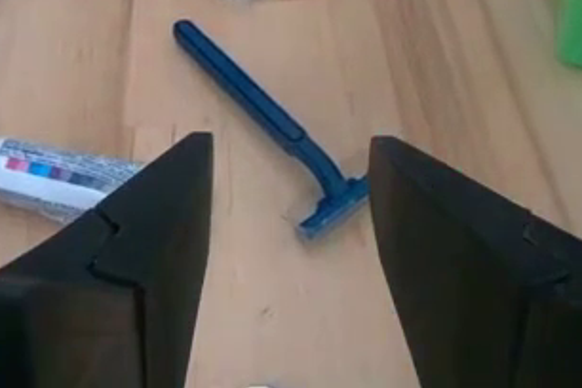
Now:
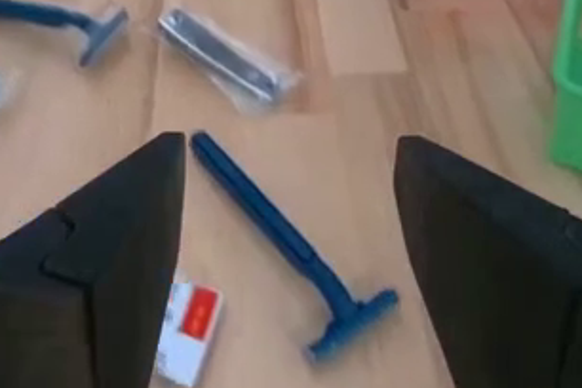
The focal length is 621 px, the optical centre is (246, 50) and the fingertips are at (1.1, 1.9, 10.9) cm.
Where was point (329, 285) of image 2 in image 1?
[319, 164]
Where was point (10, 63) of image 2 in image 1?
out of view
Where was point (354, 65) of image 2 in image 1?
out of view
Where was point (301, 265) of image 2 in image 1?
[289, 144]
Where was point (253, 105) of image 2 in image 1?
out of view
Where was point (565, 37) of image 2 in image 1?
out of view
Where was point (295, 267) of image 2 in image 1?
[283, 146]
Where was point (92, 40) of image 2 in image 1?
out of view
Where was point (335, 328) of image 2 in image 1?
[326, 204]
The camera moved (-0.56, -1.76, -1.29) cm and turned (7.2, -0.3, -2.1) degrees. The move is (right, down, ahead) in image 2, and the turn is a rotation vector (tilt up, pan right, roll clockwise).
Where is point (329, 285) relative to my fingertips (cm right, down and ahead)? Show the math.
Match in image 1: (319, 164)
Lens distortion: small
Without the rotation = (319, 164) rotated by (-7.2, 0.3, 2.1) degrees = (319, 250)
Disparity in y = 250 - 285 = -35 px
Pixels from centre = 250 - 50 = 200 px
Depth = (focal length * move down - pixels from centre * move ahead) / disparity = (621 * (-1.76) - 200 * (-1.29)) / (-35) = (-1092.96 - (-258)) / (-35) = -834.96 / (-35) = 23.9 cm
Right of the camera = (x - centre x) * depth / focal length = (329 - 246) * 23.9 / 621 = 3.2 cm
Down from the camera = (y - centre y) * depth / focal length = (285 - 50) * 23.9 / 621 = 9.0 cm
Offset = (right, down, depth) - fingertips = (3.2, 9.0, 23.9) - (1.1, 1.9, 10.9) = (2.1, 7.1, 13.0) cm
If I closed now, would that point be between the fingertips? no
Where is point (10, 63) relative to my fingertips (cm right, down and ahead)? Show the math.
Match in image 1: out of view, so can't triangulate
Depth by eye: about 33.8 cm
Right of the camera = (x - centre x) * depth / focal length = (10 - 246) * 33.8 / 621 = -12.8 cm
Down from the camera = (y - centre y) * depth / focal length = (63 - 50) * 33.8 / 621 = 0.7 cm
Offset = (right, down, depth) - fingertips = (-12.8, 0.7, 33.8) - (1.1, 1.9, 10.9) = (-13.9, -1.2, 22.9) cm
If I closed now, would that point be between the fingertips? no
